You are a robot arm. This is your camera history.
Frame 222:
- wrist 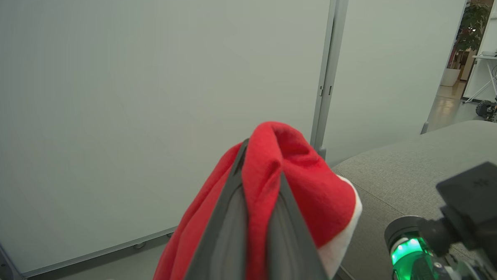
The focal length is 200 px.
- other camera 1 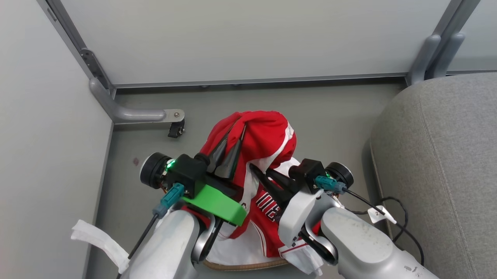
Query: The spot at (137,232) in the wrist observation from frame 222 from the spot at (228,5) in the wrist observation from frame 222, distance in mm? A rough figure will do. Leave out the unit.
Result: 674
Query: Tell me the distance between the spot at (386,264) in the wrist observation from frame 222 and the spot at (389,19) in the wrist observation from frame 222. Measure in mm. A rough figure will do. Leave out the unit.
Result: 851
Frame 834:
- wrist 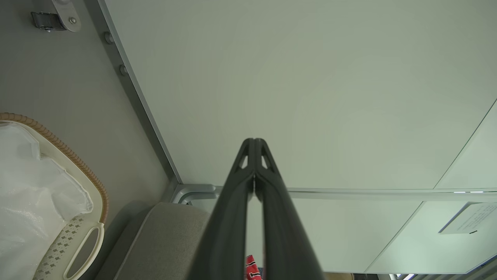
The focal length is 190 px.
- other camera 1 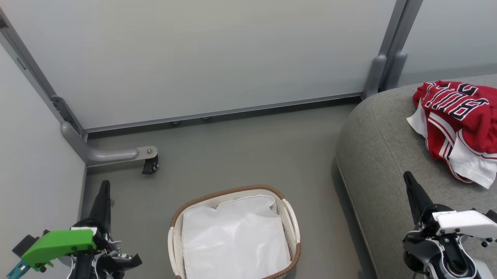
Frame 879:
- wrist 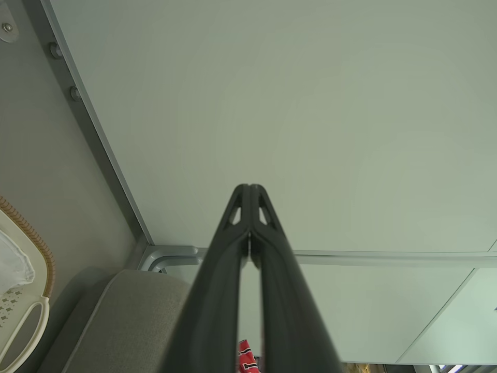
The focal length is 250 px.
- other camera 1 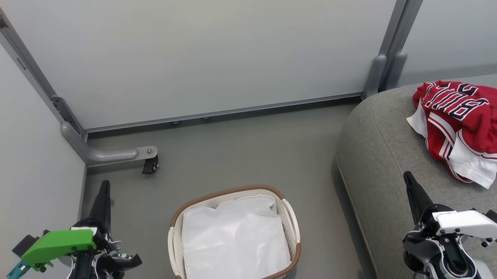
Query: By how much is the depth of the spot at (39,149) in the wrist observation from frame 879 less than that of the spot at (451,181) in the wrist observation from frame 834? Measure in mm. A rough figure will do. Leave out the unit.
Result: 170
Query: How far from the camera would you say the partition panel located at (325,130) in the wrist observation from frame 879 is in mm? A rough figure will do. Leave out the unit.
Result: 578
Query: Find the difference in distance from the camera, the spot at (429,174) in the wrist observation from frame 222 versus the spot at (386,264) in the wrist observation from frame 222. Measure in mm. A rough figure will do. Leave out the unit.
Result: 62
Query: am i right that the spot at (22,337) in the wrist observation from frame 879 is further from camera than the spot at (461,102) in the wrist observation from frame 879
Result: No
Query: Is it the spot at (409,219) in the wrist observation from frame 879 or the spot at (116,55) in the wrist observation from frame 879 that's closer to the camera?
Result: spot at (116,55) in the wrist observation from frame 879
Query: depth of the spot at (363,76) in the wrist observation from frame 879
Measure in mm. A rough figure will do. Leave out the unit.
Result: 498
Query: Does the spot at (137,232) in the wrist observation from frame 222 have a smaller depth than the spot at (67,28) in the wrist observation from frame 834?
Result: No
